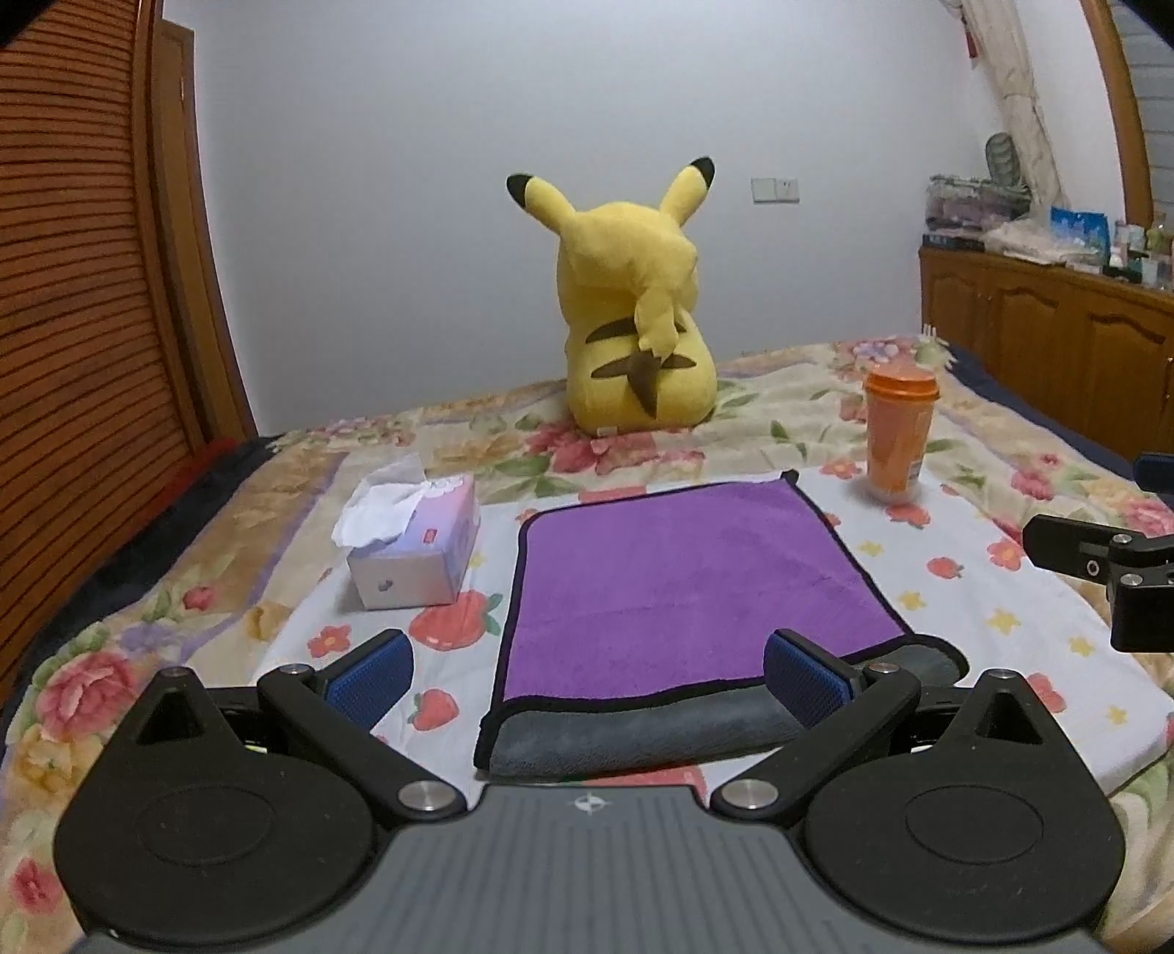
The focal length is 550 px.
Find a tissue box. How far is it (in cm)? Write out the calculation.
Pixel: (422, 568)
Opposite edges: (406, 525), (457, 595)
Apparent size = √((457 - 406)² + (595 - 525)²) = 87 px
Physical size ≈ 7.3 cm
Depth = focal length · physical size / apparent size = 550 · 7.3 / 87 = 46.1 cm
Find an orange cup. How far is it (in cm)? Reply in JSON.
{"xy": [899, 392], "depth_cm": 44.6}
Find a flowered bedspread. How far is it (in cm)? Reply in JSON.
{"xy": [789, 409], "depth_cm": 81.6}
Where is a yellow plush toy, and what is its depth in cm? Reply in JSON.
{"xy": [637, 356], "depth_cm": 72.2}
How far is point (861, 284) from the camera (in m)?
1.664
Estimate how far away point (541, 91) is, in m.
1.331
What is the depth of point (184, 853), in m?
0.038
